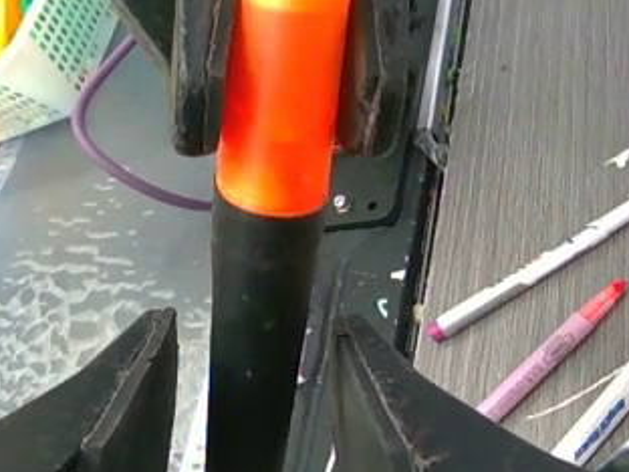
### Camera distance of point (x=496, y=43) (millimeters)? Return JSON.
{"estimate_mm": 505}

### If I'm looking through this camera, how far away is point (x=55, y=210) (millimeters)? Return JSON.
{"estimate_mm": 683}

### Which is the more distant of point (x=11, y=27) and point (x=271, y=446)? Return JSON.
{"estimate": "point (x=11, y=27)"}

